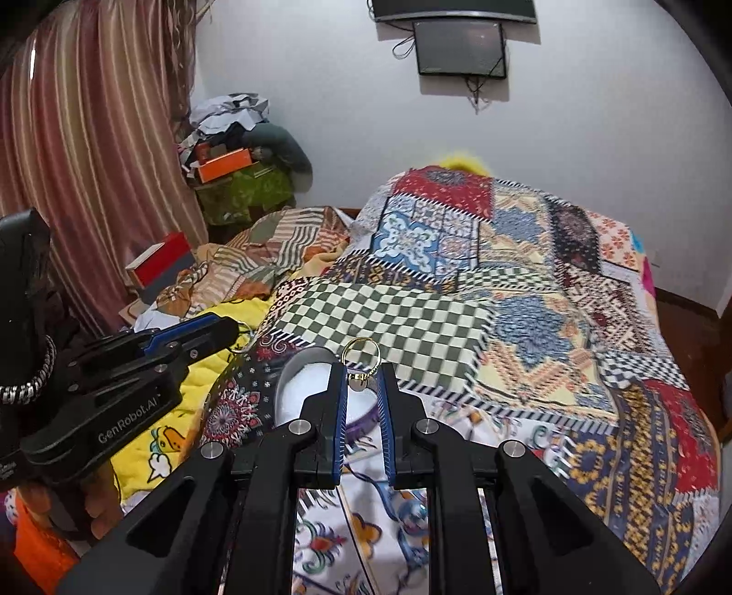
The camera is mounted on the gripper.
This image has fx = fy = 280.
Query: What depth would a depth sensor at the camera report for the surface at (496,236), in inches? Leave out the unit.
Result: 21.1
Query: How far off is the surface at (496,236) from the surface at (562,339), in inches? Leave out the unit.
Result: 12.5
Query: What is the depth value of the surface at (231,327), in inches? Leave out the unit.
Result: 6.4
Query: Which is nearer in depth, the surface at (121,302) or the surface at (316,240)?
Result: surface at (316,240)
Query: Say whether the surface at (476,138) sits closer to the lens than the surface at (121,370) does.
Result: no
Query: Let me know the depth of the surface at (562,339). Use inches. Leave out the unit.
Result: 11.1
